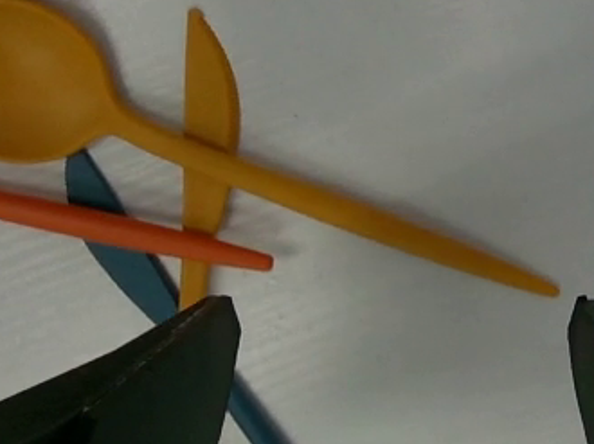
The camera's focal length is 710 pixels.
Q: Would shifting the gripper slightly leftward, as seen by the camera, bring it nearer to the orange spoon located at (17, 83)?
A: yes
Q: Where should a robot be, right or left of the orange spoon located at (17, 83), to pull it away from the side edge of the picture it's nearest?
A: right
